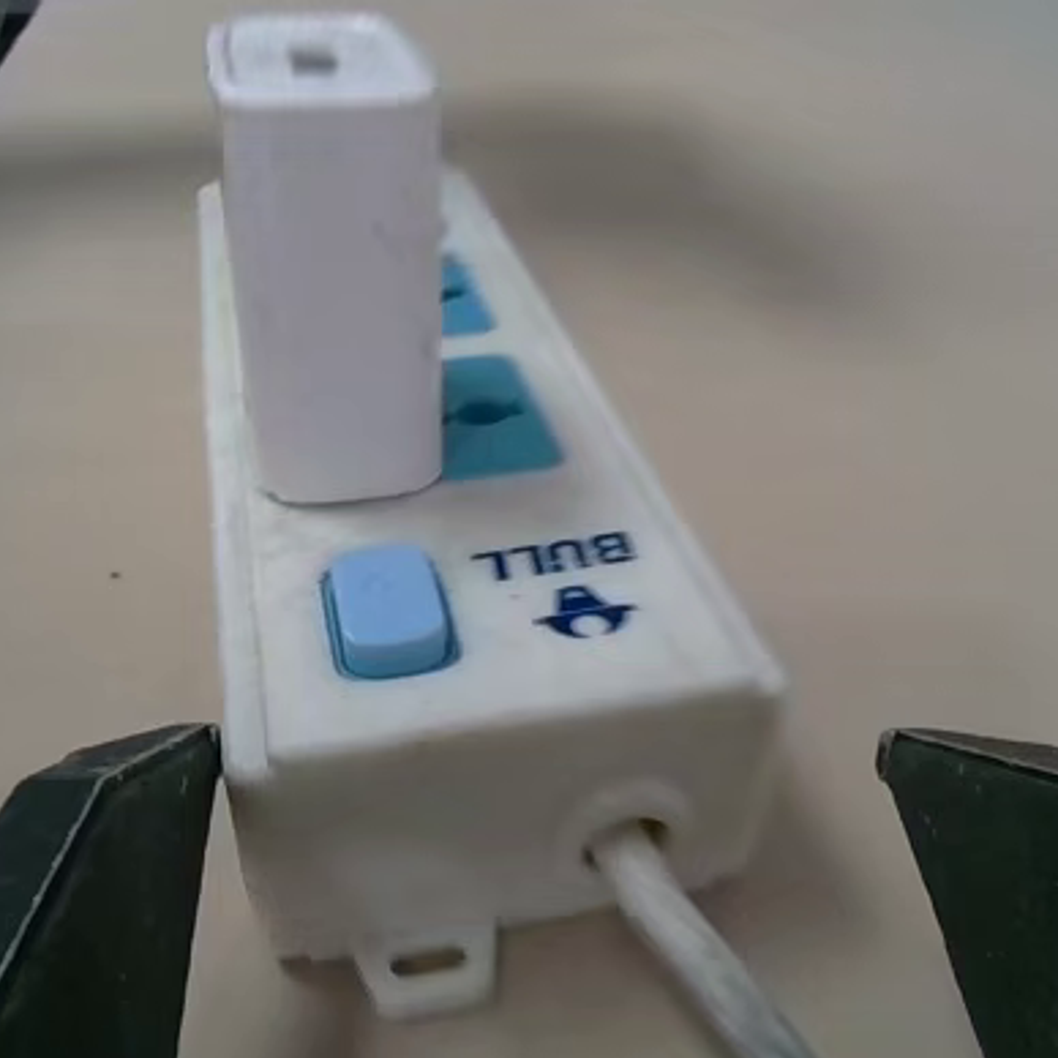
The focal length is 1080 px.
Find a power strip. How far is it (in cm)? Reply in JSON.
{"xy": [554, 680], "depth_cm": 11.3}
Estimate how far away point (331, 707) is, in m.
0.110
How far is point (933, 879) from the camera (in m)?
0.095
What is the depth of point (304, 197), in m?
0.117
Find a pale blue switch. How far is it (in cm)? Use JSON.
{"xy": [385, 601], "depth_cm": 11.7}
